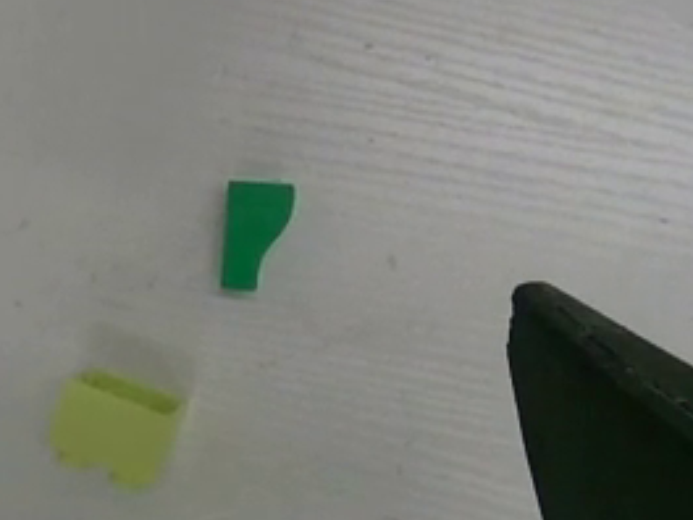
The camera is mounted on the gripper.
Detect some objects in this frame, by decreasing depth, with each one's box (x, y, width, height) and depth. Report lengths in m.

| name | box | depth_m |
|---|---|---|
| green toy block | [220, 181, 74, 111] | 0.300 |
| green toy block | [50, 370, 134, 118] | 0.283 |

